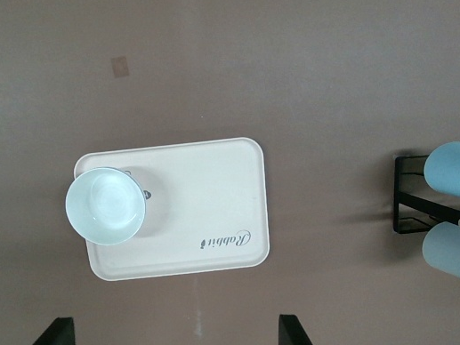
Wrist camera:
Input: Estimate the left/right move needed to align the gripper with the bowl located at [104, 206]. Give it in cm.
Output: Left by 14.4cm
Input: vertical offset of the bowl from the tool axis in the gripper frame? Give it in cm.
Output: Up by 0.5cm
Input: In which direction and by how much should the end effector translate sideways to align with the tray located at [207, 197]? Give it in cm.
Output: Right by 2.2cm
Input: Depth of the bowl from the viewer? Give it in cm.
Output: ~55.4cm
Input: In the wrist-mounted camera's picture, how far above or below the tool's aim does the tray appear? Give it in cm.
Output: Up by 1.7cm
Input: how much further does the gripper need to advance to be level with the tray
Give it in cm.
Output: ~41.3cm
